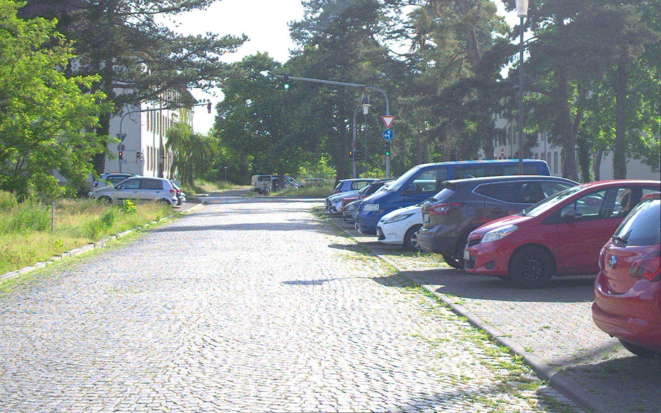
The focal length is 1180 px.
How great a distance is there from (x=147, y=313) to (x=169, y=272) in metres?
5.14

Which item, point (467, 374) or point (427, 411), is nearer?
point (427, 411)

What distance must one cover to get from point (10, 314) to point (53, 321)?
39.1 inches

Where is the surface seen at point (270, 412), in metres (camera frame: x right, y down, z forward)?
(-0.36, 1.30, 7.37)

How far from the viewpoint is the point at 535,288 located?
1622cm

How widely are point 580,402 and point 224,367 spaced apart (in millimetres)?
2677

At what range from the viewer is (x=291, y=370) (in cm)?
892

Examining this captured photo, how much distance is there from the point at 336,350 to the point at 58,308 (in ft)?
14.9

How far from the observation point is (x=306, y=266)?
19.5 metres

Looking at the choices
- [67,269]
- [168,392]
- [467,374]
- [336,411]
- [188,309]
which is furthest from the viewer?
[67,269]

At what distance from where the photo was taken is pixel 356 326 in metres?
12.0

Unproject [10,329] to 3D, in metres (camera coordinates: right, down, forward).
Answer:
(-3.13, 1.25, 11.62)

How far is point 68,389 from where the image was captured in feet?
26.6

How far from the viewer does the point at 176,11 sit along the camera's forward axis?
240 ft

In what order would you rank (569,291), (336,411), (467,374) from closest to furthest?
(336,411) → (467,374) → (569,291)

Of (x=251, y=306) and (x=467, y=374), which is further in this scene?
(x=251, y=306)

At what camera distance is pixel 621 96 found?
6428 cm

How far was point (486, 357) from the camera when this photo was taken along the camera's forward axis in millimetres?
10514

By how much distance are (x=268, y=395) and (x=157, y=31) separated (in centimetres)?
6323

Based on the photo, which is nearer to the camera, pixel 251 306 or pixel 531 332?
pixel 531 332

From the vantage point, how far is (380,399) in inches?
313

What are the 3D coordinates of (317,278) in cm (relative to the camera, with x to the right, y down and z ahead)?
(-15, 111, 1720)

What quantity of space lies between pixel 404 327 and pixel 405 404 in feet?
13.4
